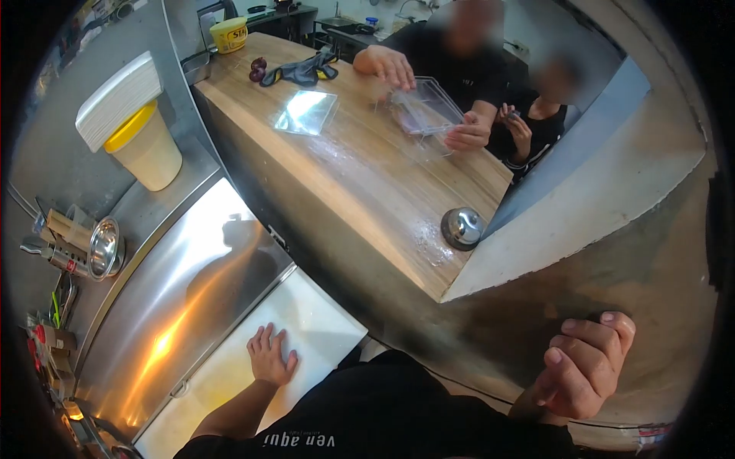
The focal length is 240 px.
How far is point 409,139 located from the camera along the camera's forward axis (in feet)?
1.57

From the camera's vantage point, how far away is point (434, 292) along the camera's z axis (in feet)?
1.18

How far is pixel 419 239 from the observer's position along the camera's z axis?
39.4 cm

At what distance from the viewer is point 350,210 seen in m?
0.40

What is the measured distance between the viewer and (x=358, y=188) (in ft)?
1.37

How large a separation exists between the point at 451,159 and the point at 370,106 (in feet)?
0.76

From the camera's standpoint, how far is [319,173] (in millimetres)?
419

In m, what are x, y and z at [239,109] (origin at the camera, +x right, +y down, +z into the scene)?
(-0.320, -0.313, 0.477)

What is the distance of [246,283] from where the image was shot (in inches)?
22.78

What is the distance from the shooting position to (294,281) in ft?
2.14

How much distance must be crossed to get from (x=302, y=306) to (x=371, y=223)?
372 millimetres

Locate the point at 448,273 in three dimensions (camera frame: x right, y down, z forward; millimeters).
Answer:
(141, 69, 377)

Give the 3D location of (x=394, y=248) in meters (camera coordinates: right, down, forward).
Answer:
(0.048, 0.026, 0.383)

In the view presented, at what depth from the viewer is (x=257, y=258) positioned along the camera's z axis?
22.61 inches
